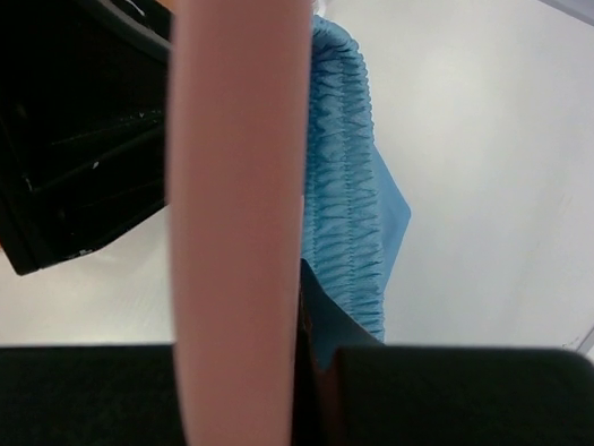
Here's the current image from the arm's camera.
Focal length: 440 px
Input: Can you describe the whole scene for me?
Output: A tall, blurry pink shape runs from top to bottom close to the camera, with a gathered blue item partly hidden behind it. A black object sits at the upper left on a pale surface, and dark gripper jaws stretch across the bottom edge.
Input: Report the point-to-point distance between the waistband located at (x=344, y=161) and the spot at pixel (x=509, y=328).
Output: 0.418 m
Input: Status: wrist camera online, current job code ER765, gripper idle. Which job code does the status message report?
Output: The reported job code is ER765.
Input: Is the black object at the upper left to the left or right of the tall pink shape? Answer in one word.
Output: Left
Input: Based on this photo, what's the distance between the spot at pixel (x=403, y=196) and the spot at pixel (x=334, y=104)?
Output: 0.359 m
Input: Report the depth value at the waistband located at (x=344, y=161).
Output: 0.179 m
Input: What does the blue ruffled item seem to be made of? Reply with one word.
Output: Fabric
